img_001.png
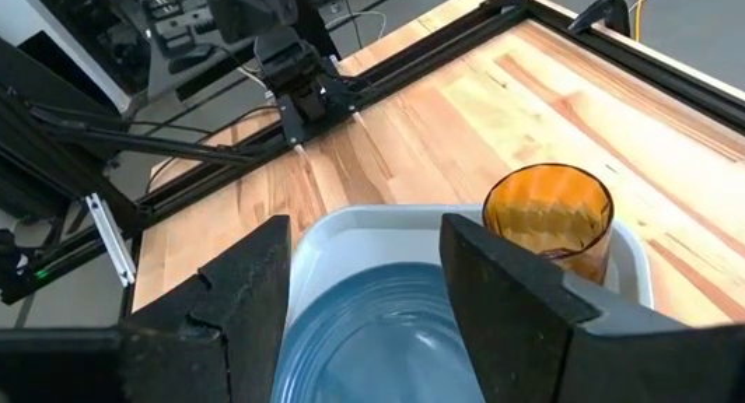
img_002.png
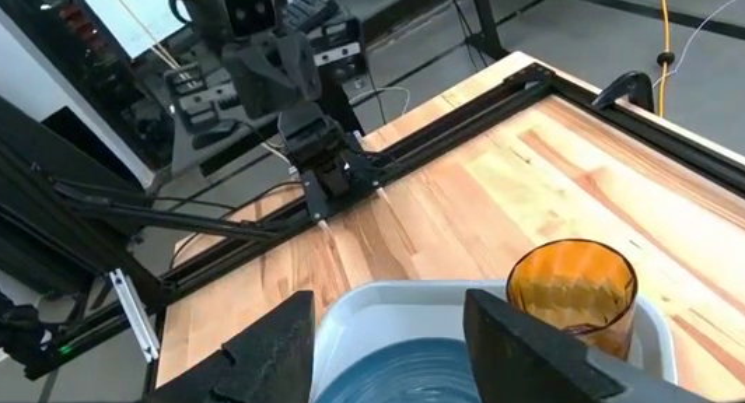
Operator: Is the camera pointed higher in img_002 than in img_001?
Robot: yes
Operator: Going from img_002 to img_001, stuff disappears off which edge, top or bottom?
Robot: top
